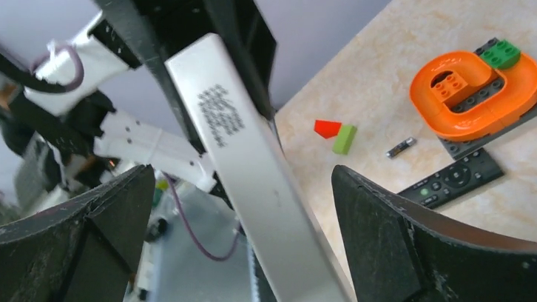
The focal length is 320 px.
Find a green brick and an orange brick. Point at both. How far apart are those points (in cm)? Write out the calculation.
Green brick: pixel (502, 52), depth ~ 37.7 cm
Orange brick: pixel (454, 80), depth ~ 40.9 cm
Offset across the image ~ 4.7 cm
Depth offset = 40.9 - 37.7 = 3.2 cm
Straight-line distance = sqrt(offset across the image**2 + depth offset**2) = sqrt(4.7**2 + 3.2**2) = 5.7 cm
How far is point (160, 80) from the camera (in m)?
0.17
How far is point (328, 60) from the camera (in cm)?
78.5
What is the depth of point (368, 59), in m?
0.62
